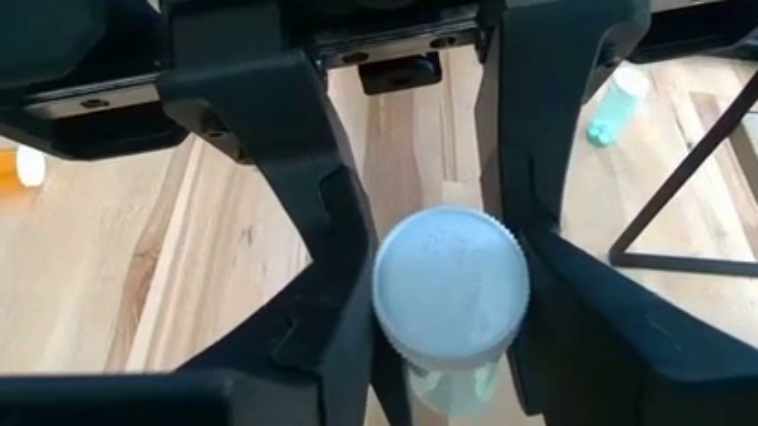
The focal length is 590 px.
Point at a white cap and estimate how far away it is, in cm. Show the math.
Pixel: (451, 266)
Edge pixels: (450, 207), (450, 370)
Size in the image = 370 - 207 = 163 px
Real size ≈ 2.5 cm
Distance = focal length · real size / size in the image = 590 · 2.5 / 163 = 9.0 cm
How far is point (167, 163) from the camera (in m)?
0.402
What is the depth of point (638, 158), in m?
0.458
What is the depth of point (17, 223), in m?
0.359
